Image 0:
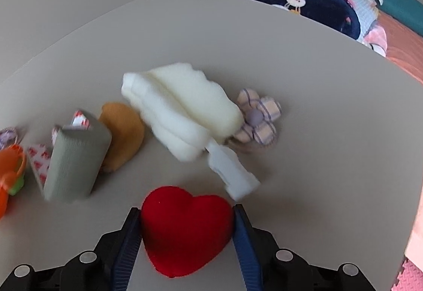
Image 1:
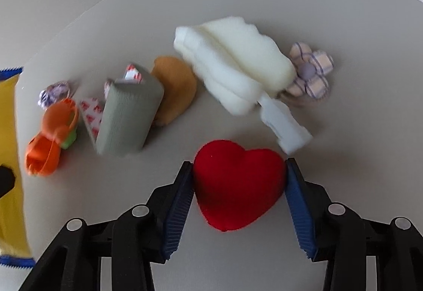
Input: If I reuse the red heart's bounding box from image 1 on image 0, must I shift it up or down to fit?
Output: down
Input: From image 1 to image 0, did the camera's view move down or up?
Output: up
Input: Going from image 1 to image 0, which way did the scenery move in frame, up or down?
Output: down
